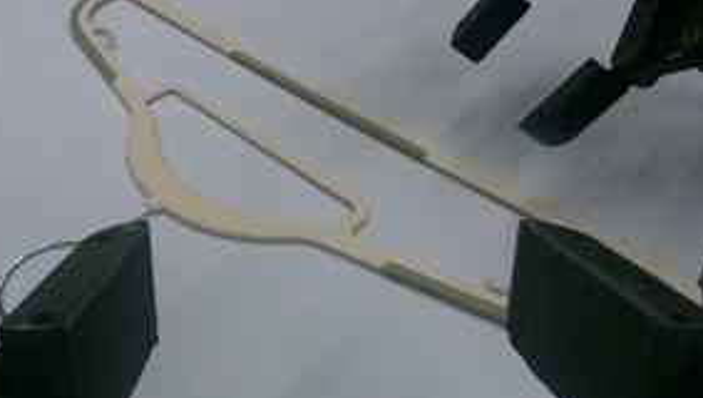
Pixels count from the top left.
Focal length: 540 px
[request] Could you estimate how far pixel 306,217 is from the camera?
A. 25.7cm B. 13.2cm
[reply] A. 25.7cm
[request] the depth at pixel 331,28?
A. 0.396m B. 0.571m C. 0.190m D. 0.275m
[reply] A. 0.396m
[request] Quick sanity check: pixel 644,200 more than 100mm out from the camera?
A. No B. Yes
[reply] B. Yes
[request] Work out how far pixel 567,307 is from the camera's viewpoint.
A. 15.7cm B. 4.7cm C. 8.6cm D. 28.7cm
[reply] C. 8.6cm
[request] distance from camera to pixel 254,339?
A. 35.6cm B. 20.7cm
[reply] B. 20.7cm
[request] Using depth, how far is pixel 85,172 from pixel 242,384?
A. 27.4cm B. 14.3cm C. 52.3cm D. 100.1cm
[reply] B. 14.3cm
